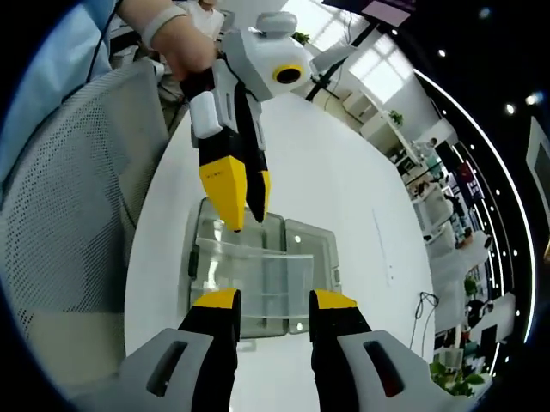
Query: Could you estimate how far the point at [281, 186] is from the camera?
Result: 35.2 cm.
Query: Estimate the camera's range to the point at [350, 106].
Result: 372.9 cm.
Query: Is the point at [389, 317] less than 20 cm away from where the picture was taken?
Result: No.
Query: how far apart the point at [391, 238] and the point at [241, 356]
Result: 56.2 cm.
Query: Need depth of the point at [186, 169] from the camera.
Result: 26.2 cm.
